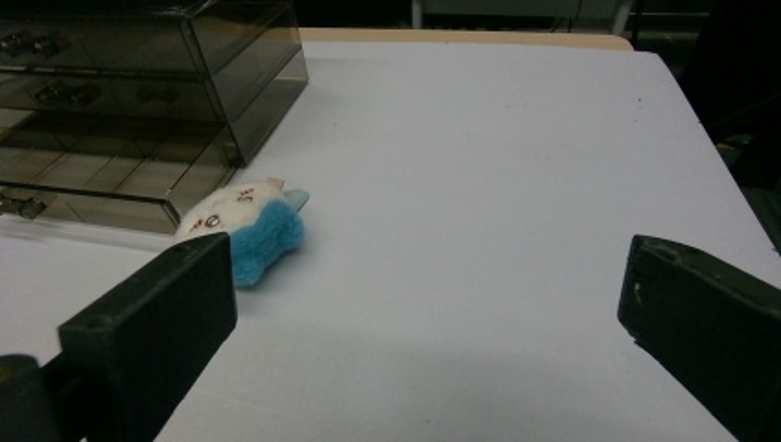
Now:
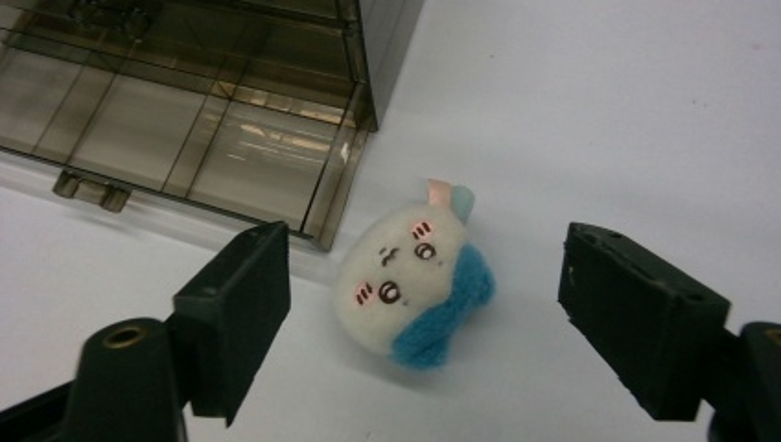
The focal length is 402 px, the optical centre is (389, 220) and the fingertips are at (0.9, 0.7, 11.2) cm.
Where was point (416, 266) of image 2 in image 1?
[235, 206]
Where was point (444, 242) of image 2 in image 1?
[261, 194]
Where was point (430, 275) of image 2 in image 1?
[243, 209]
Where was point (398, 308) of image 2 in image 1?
[217, 229]
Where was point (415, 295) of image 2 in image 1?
[230, 220]
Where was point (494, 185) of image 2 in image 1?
[326, 188]
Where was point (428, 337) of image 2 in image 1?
[236, 247]
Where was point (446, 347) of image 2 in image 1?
[265, 276]
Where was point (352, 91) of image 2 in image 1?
[219, 130]
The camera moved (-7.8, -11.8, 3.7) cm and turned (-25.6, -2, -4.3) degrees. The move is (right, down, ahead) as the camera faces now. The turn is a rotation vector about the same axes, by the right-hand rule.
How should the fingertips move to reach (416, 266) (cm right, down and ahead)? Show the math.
Same point in image 1: (235, 206)
Lens distortion: small
Without the rotation = (235, 206) rotated by (25.6, 2, 4.3) degrees = (241, -2)
Disparity in y = -2 - 266 = -268 px
Pixels from centre = -2 - 220 = -222 px
Depth = (focal length * move down - pixels from centre * move ahead) / disparity = (402 * (-11.8) - (-222) * 3.7) / (-268) = (-4743.6 - (-821.4)) / (-268) = -3922.2 / (-268) = 14.6 cm
Right of the camera = (x - centre x) * depth / focal length = (416 - 389) * 14.6 / 402 = 1.0 cm
Down from the camera = (y - centre y) * depth / focal length = (266 - 220) * 14.6 / 402 = 1.7 cm
From the fingertips = (right, down, depth) - fingertips = (1.0, 1.7, 14.6) - (0.9, 0.7, 11.2) = (0.1, 1.0, 3.4) cm
Is that point where the fingertips would close? no
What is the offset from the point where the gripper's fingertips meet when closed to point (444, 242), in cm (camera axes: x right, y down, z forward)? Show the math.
Same point in image 1: (261, 194)
Lens distortion: small
Without the rotation = (261, 194) rotated by (25.6, 2, 4.3) degrees = (269, -15)
Disparity in y = -15 - 242 = -257 px
Pixels from centre = -15 - 220 = -235 px
Depth = (focal length * move down - pixels from centre * move ahead) / disparity = (402 * (-11.8) - (-235) * 3.7) / (-257) = (-4743.6 - (-869.5)) / (-257) = -3874.1 / (-257) = 15.1 cm
Right of the camera = (x - centre x) * depth / focal length = (444 - 389) * 15.1 / 402 = 2.1 cm
Down from the camera = (y - centre y) * depth / focal length = (242 - 220) * 15.1 / 402 = 0.8 cm
From the fingertips = (right, down, depth) - fingertips = (2.1, 0.8, 15.1) - (0.9, 0.7, 11.2) = (1.2, 0.1, 3.9) cm
Is that point where the fingertips would close? no
